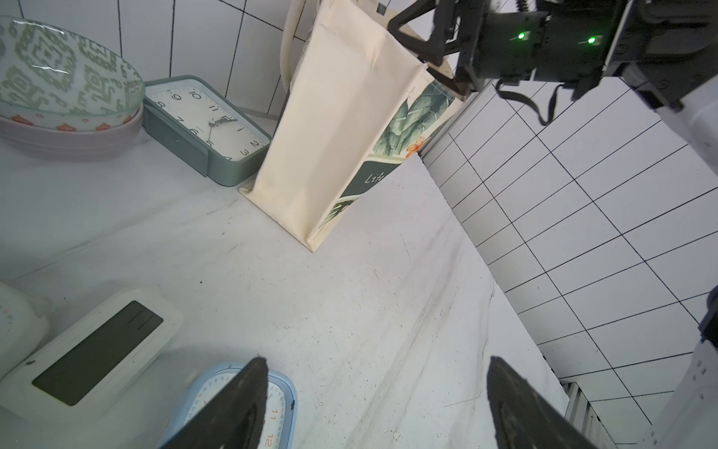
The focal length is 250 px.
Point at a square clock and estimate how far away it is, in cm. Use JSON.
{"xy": [203, 128], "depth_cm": 32.4}
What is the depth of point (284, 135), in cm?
30.4
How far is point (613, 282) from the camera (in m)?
0.538
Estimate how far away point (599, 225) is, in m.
0.551
